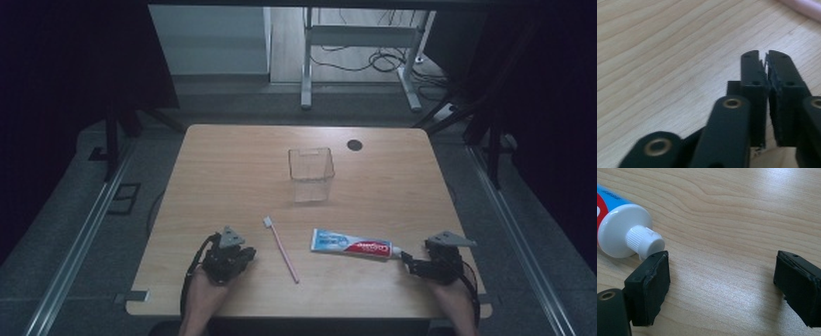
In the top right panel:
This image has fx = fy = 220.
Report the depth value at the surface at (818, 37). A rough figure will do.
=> Approximately 14 cm
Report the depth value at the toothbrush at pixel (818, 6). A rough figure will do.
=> Approximately 14 cm
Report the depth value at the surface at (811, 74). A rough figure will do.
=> Approximately 13 cm
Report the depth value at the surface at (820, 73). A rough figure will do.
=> Approximately 13 cm
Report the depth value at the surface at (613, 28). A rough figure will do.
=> Approximately 15 cm
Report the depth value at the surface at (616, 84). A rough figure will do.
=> Approximately 14 cm
